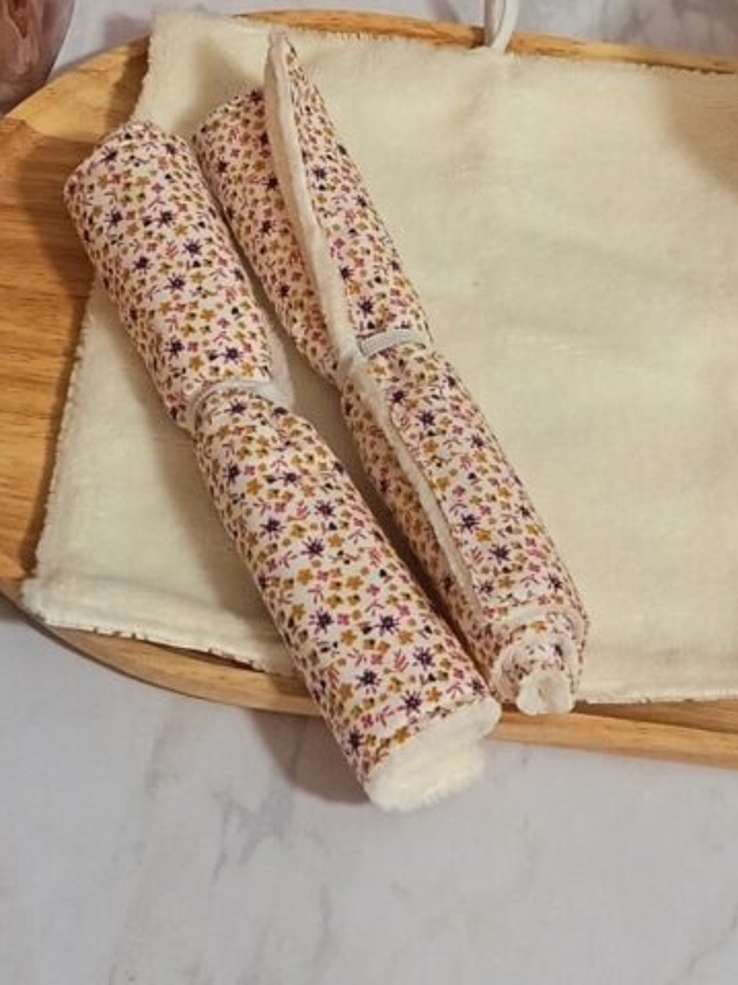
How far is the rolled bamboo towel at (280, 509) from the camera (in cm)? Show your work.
Endpoints: (98, 144), (454, 791)
Physical size ≈ 23.0 cm
Size in pixels = √((454 - 98)² + (791 - 144)²) = 738 px
Focal length ≈ 2280 px
Distance = focal length × physical size / size in pixels = 2280 × 23.0 / 738 = 71.1 cm
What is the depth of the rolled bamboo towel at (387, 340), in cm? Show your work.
Endpoints: (238, 96), (565, 712)
Physical size ≈ 22.4 cm
Size in pixels = √((565 - 238)² + (712 - 96)²) = 697 px
Distance = focal length × physical size / size in pixels = 2280 × 22.4 / 697 = 73.3 cm
